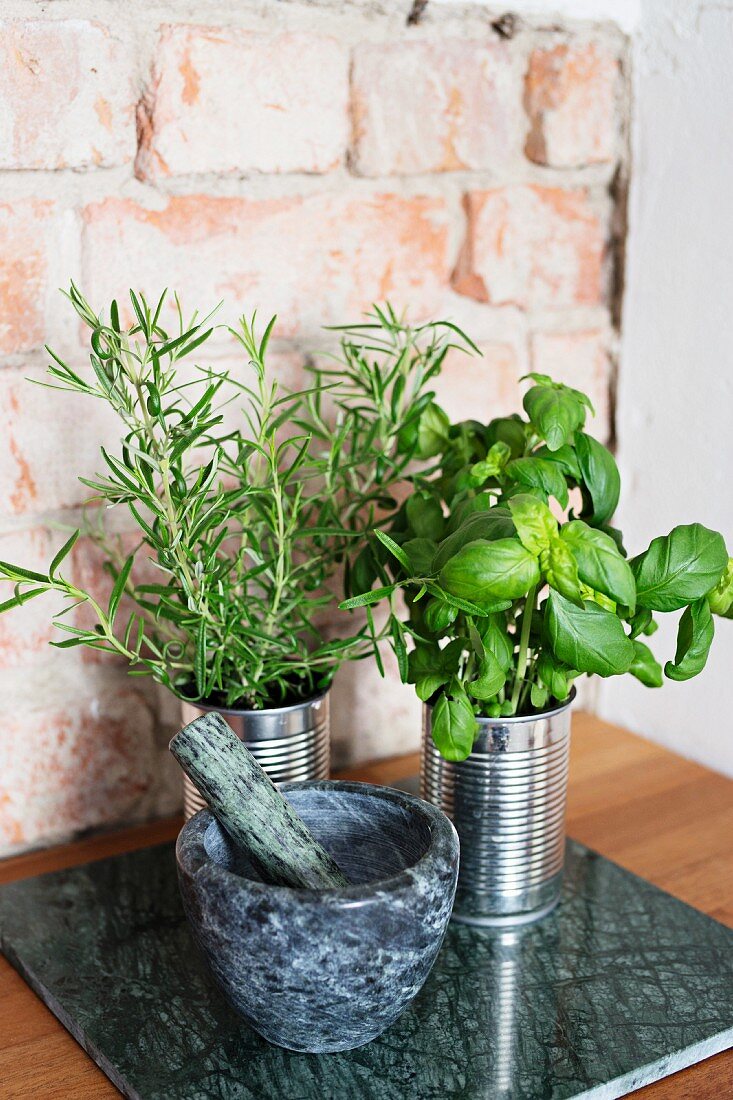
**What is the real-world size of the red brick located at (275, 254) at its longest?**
around 21.0 cm

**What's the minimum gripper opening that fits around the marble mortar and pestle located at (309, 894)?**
around 12.3 cm

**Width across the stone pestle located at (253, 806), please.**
around 3.1 cm

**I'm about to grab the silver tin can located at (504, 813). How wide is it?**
around 7.2 cm

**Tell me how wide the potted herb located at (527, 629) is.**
around 18.2 cm

